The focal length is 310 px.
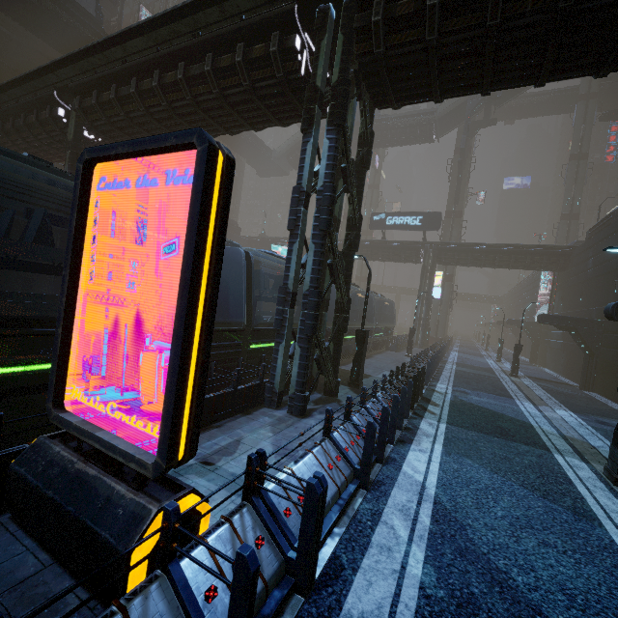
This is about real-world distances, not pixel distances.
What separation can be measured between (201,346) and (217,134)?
13.9 m

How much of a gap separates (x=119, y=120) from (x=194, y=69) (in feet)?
17.6

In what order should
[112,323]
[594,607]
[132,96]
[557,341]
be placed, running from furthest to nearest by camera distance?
[557,341] > [132,96] > [112,323] > [594,607]

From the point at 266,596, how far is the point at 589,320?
26.6 metres

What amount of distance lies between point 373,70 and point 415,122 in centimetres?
3900

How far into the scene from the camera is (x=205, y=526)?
367 centimetres

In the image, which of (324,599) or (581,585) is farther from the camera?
(581,585)

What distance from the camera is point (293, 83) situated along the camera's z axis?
9883 millimetres

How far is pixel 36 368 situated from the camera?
523 cm

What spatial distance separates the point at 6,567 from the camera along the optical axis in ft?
10.9

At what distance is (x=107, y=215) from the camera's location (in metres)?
4.46

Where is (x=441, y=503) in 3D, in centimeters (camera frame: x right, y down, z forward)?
(241, 353, 561)

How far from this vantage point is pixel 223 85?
10688mm

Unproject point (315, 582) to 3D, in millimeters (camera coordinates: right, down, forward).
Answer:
(74, 3227, 3643)

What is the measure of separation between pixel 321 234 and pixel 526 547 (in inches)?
303

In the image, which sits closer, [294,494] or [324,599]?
[324,599]

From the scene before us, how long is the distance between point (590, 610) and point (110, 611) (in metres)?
5.35

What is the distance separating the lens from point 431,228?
109 feet

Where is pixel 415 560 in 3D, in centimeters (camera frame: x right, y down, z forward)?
(145, 342, 420)

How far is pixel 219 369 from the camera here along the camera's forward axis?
8547mm

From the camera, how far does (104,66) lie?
13.1m

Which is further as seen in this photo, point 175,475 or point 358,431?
point 358,431

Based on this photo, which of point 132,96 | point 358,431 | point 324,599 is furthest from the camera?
point 132,96
